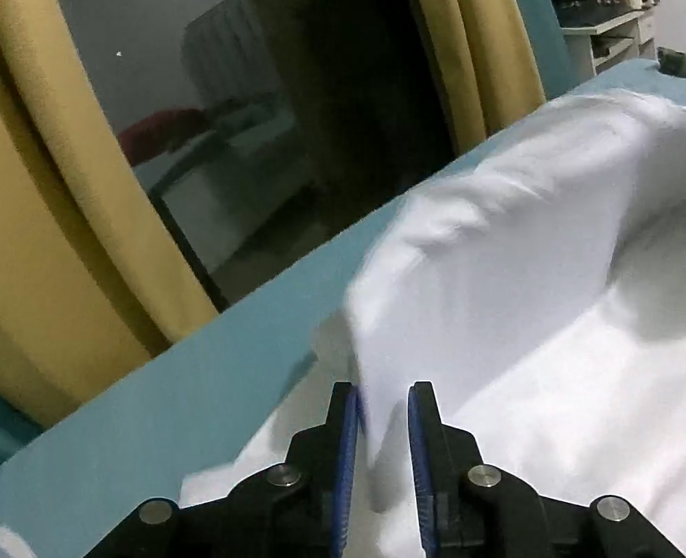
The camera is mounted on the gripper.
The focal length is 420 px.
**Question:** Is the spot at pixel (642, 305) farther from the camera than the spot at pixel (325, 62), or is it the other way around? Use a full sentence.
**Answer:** Comparing the spot at pixel (642, 305) with the spot at pixel (325, 62), the object at greater depth is the spot at pixel (325, 62).

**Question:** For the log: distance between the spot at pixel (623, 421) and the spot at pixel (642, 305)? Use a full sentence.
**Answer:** The 3D distance between the spot at pixel (623, 421) and the spot at pixel (642, 305) comes to 2.6 inches.

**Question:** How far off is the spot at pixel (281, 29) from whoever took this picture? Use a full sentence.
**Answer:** In this image, the depth of the spot at pixel (281, 29) is roughly 35.8 inches.

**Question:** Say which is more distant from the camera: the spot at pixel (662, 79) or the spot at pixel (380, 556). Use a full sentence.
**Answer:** Of the spot at pixel (662, 79) and the spot at pixel (380, 556), the more remote from the camera is the spot at pixel (662, 79).

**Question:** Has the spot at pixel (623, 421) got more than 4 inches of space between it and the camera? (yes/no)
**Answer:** yes

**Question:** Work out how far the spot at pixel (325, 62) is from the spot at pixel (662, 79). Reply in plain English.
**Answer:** Straight-line distance, the spot at pixel (325, 62) to the spot at pixel (662, 79): 29.7 inches.

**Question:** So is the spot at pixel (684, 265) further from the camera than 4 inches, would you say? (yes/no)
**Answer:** yes

